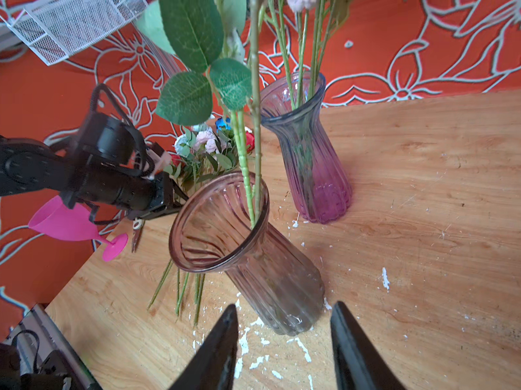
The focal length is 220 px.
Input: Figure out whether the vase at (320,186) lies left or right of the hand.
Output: I'm going with right.
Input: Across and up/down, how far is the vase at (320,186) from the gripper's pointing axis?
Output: Move the gripper 51 millimeters to the right and 62 millimeters down.
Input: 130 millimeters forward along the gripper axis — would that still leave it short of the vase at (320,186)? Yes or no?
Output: Yes.
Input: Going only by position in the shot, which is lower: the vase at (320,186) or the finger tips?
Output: The finger tips are lower in the shot.
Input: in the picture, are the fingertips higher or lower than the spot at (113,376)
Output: The fingertips are higher in the picture.
